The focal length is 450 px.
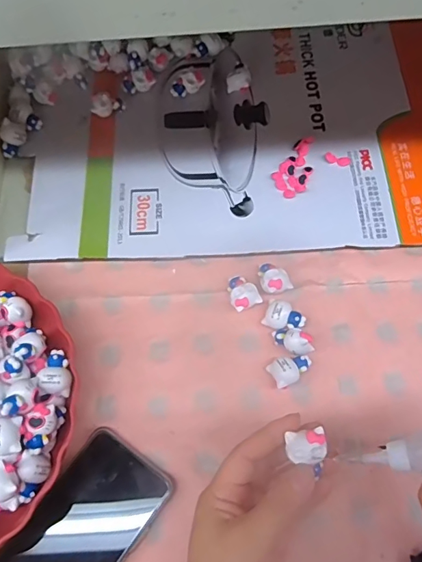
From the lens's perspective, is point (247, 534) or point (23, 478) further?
point (23, 478)

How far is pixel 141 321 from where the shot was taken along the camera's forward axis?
1.327 ft

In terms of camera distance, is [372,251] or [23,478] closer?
[23,478]

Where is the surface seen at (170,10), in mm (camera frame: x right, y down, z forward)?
(-19, -125, 218)

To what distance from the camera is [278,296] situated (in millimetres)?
398

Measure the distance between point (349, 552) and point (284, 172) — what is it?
0.329 metres

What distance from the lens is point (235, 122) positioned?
0.477 m

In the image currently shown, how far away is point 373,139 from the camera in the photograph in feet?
1.510

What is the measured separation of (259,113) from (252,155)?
2.22 inches

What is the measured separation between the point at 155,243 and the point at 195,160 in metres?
0.101

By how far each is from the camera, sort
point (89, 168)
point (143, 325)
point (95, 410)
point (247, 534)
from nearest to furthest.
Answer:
point (247, 534) < point (95, 410) < point (143, 325) < point (89, 168)

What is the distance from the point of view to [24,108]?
46.3 cm

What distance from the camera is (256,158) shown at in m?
0.456

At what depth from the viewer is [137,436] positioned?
35.9 cm

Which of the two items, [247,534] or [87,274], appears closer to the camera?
[247,534]

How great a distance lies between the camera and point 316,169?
0.443 m

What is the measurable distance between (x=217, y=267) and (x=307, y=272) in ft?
0.269

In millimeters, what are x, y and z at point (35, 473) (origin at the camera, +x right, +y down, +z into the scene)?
(-126, 139, 318)

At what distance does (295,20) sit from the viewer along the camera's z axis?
0.225m

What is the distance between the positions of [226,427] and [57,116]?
0.351m

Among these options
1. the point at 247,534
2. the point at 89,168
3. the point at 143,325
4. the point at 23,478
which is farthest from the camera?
the point at 89,168

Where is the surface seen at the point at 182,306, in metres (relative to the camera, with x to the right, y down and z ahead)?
(-0.025, 0.024, 0.407)

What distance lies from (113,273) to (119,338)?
0.204 feet
